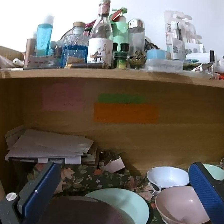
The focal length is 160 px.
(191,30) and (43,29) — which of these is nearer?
(43,29)

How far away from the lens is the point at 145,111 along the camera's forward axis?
0.49 meters

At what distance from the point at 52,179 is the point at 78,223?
29.3 cm

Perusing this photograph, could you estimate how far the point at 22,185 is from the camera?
0.34 meters

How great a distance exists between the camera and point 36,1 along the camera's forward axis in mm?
437

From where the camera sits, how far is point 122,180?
421 millimetres

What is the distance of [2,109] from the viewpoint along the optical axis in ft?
1.20

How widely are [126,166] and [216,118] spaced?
1.244ft

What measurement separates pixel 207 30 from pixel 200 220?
62.1 centimetres

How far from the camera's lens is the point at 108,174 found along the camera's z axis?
403 millimetres

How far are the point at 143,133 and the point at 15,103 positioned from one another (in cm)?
43.4

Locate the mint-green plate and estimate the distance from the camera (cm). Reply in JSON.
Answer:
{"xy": [132, 207], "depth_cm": 35.4}

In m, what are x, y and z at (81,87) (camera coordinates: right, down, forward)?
(-0.095, -0.077, 0.479)

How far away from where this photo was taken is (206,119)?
1.598ft

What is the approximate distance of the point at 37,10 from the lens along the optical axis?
0.44 m

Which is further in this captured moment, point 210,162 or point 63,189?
point 210,162

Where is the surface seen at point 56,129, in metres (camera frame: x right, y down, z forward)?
(-0.186, 0.056, 0.501)

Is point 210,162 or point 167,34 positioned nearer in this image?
point 167,34
